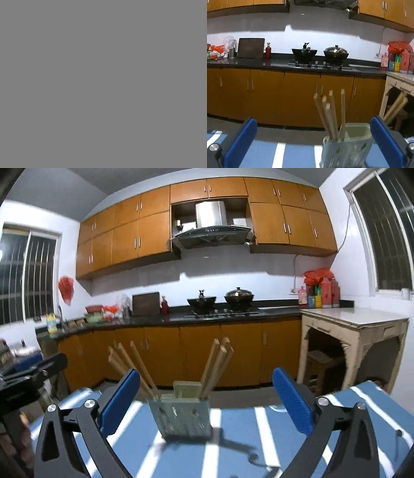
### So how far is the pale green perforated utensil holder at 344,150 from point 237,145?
0.30 meters

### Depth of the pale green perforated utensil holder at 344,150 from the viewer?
0.31 meters

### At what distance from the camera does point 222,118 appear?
1.61 meters

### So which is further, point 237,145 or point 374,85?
Point 374,85

